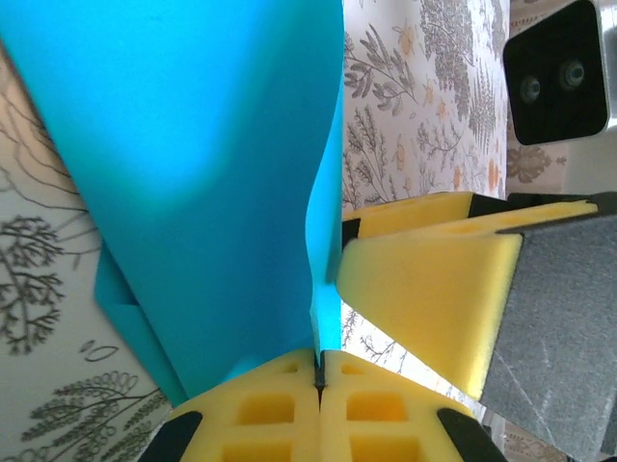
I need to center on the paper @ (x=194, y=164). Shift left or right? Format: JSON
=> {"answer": "left"}
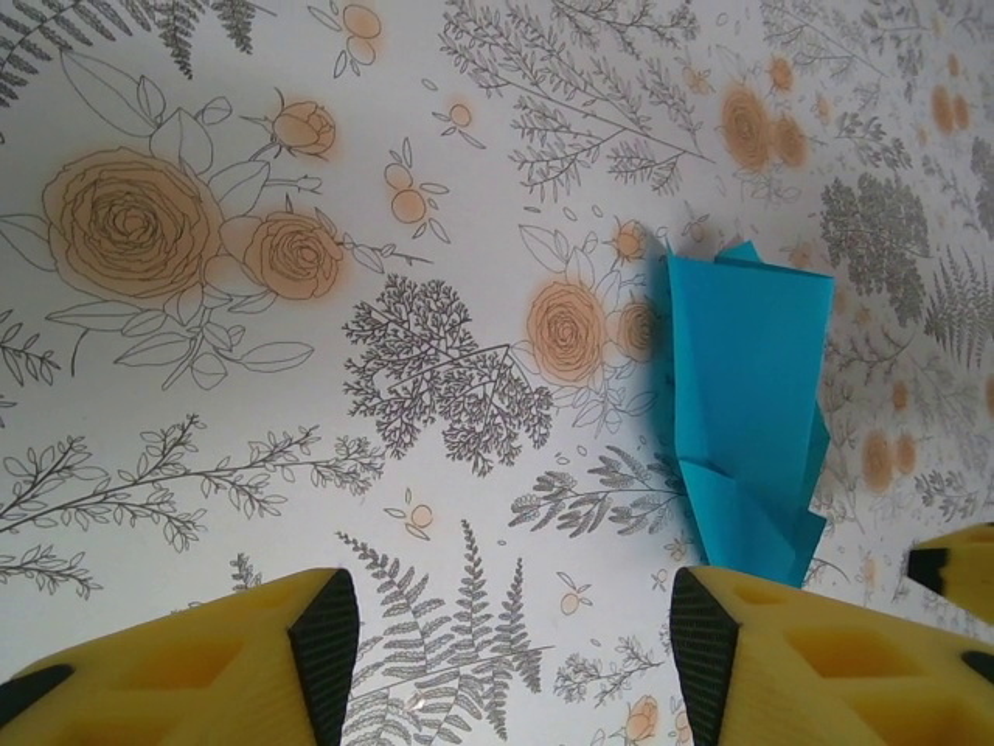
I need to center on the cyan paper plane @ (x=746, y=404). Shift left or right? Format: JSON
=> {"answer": "right"}
